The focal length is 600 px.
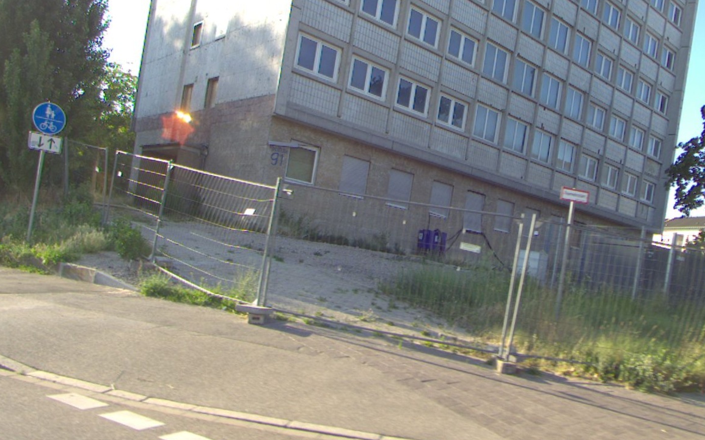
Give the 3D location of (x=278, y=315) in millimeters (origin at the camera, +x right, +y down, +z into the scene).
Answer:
(-1122, 1418, 9311)

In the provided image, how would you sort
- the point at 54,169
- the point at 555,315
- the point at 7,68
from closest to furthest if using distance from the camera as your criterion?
the point at 555,315, the point at 7,68, the point at 54,169

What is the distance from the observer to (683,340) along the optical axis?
961 cm

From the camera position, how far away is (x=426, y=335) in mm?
9298

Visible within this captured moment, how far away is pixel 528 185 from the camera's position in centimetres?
2867

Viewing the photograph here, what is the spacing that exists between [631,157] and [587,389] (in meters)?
31.0

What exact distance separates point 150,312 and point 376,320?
348 cm

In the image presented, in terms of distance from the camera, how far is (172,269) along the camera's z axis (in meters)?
11.7

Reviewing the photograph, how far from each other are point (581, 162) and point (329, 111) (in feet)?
53.1

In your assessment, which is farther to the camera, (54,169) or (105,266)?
(54,169)

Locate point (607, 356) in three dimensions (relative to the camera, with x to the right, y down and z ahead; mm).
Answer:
(3619, 1856, 8178)

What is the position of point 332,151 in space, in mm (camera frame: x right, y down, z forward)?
(-692, -2367, 22150)

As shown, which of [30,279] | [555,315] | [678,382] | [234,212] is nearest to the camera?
[678,382]

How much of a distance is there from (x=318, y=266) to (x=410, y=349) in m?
7.24

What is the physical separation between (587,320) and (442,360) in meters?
3.71

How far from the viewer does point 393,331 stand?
9.36m

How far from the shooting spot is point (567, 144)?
102ft

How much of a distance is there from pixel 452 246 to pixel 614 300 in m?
14.3

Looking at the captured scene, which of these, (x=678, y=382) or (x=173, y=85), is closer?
(x=678, y=382)

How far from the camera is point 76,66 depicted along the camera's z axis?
18687mm

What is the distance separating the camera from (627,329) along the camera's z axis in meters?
9.91

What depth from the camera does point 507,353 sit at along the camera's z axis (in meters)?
7.81

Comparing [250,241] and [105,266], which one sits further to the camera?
[250,241]
